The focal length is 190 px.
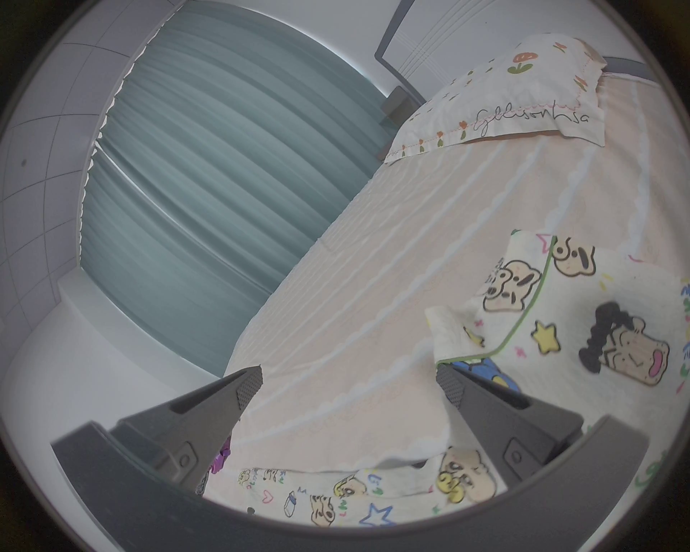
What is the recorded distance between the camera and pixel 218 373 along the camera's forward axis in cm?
188.4

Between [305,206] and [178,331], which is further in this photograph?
[178,331]

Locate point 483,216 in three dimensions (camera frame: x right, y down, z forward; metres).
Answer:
(0.161, -0.069, 0.179)

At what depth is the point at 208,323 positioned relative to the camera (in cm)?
153.5

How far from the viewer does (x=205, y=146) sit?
3.007ft

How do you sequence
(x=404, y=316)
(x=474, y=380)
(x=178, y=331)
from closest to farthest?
(x=474, y=380) < (x=404, y=316) < (x=178, y=331)

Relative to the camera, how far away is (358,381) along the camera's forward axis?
19.0 centimetres

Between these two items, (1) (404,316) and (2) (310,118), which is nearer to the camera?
(1) (404,316)

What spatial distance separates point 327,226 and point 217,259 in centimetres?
89.7

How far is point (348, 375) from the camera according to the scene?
0.208m

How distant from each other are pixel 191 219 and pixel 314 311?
4.599ft

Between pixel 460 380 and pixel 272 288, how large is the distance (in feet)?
5.046

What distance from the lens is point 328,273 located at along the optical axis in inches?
19.63

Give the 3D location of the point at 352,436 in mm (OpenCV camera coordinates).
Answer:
(7, 155, 146)

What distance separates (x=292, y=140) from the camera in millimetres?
1009

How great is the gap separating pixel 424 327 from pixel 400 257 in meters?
0.130

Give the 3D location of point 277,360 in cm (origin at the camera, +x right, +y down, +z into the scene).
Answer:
(-16.2, 20.2, 41.1)

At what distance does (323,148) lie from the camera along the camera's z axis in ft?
3.483

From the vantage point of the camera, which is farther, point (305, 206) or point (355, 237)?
point (305, 206)

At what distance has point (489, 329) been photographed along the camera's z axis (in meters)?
0.113

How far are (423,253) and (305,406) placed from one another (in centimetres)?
26.9

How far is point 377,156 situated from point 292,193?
647 mm

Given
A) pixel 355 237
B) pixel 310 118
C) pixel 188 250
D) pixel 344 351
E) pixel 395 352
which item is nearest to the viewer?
pixel 395 352
